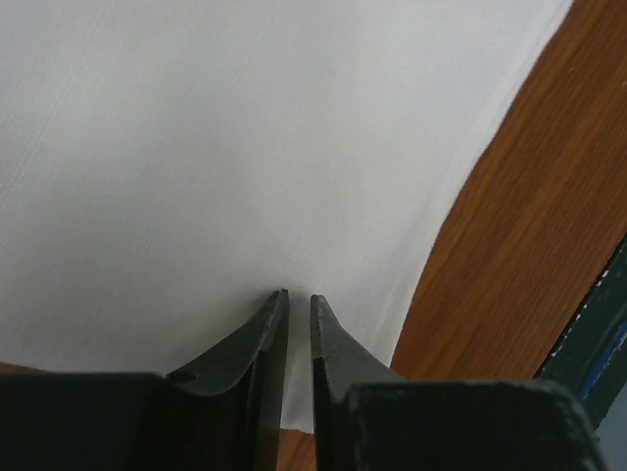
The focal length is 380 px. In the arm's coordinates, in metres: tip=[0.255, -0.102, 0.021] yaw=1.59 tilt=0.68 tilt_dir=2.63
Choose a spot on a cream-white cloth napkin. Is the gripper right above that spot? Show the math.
Cream-white cloth napkin: at (208, 156)
Where the gripper would land: (294, 296)
Error right in the image ≈ -0.031 m
Error up in the image ≈ 0.056 m
Image right, in the arm's axes = (cos(yaw), sin(yaw)) = (cos(1.59), sin(1.59)) = (-0.019, 1.000)
Image up, in the arm's axes = (-sin(yaw), cos(yaw)) = (-1.000, -0.019)
Move = error right * image right + error up * image up = -0.031 * (-0.019, 1.000) + 0.056 * (-1.000, -0.019) = (-0.055, -0.032) m
Target = tip + move = (0.255, -0.102) + (-0.055, -0.032) = (0.200, -0.134) m
Length of the move = sqrt((-0.055)^2 + (-0.032)^2) = 0.064 m
Lined up (within 0.02 m)? 0.064 >= 0.02, so no
